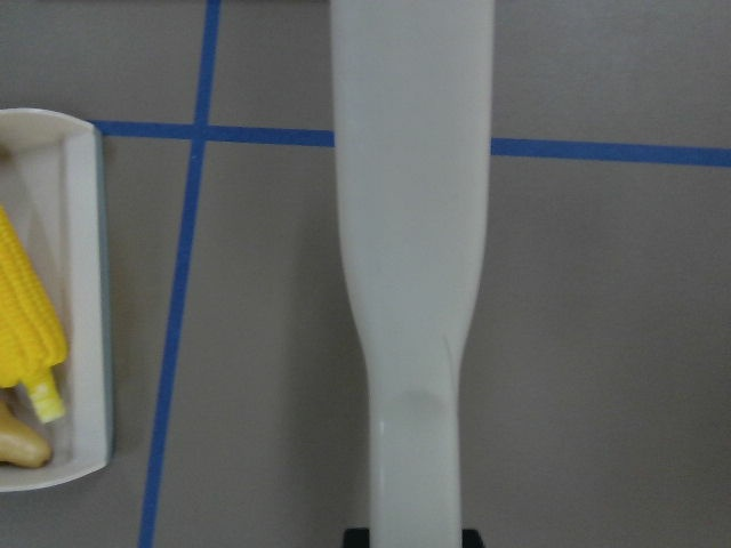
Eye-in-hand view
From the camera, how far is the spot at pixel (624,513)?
29.3 centimeters
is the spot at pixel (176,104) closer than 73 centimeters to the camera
yep
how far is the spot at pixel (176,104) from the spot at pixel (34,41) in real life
12.1 centimeters
